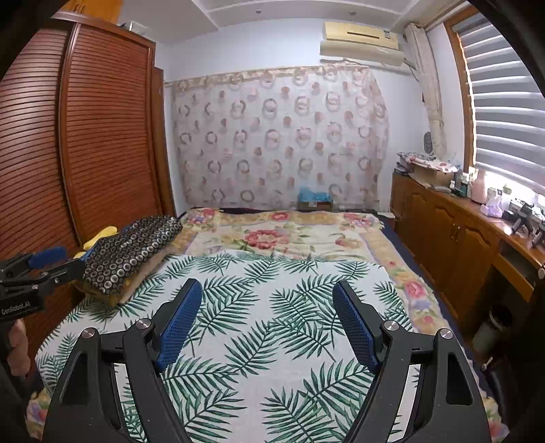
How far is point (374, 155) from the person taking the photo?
1.842 m

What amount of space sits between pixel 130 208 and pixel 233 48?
190.8cm

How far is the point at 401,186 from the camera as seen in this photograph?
1739 mm

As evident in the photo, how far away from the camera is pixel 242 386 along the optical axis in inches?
8.54

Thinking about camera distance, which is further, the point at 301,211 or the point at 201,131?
the point at 201,131

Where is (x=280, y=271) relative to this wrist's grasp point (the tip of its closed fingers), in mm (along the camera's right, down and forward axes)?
(29, 65, 329)

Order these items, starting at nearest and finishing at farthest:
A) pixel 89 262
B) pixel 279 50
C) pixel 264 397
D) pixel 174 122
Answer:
pixel 264 397 < pixel 89 262 < pixel 279 50 < pixel 174 122

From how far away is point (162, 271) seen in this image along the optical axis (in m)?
0.471

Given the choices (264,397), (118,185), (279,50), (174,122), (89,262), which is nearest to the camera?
(264,397)

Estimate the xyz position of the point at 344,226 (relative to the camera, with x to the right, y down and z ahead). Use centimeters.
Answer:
(49.9, 0.3, 129.7)

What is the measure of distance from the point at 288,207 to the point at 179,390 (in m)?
2.070

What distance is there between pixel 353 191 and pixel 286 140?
850 mm

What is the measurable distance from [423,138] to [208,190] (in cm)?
249.8

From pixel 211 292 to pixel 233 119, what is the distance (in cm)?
197.1

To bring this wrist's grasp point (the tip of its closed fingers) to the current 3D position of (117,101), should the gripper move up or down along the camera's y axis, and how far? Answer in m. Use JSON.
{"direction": "up", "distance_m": 0.735}

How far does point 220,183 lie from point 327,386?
2184 millimetres

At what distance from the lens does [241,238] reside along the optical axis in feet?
4.001

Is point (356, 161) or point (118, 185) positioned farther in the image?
point (356, 161)

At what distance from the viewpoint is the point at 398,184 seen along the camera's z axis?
180.0 centimetres

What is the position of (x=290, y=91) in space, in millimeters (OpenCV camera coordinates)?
(226, -1324, 1752)

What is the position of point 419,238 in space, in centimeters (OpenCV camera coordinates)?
(127.9, 10.7, 141.8)

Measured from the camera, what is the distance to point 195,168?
85.59 inches

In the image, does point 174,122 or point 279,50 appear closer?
point 279,50

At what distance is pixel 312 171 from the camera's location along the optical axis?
2.037 meters

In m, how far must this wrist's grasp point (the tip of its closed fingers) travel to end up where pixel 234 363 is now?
0.209

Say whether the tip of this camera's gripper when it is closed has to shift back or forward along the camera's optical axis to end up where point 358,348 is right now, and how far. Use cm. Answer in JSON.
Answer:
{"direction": "back", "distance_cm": 5.6}

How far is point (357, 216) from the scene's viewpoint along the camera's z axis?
1.405 m
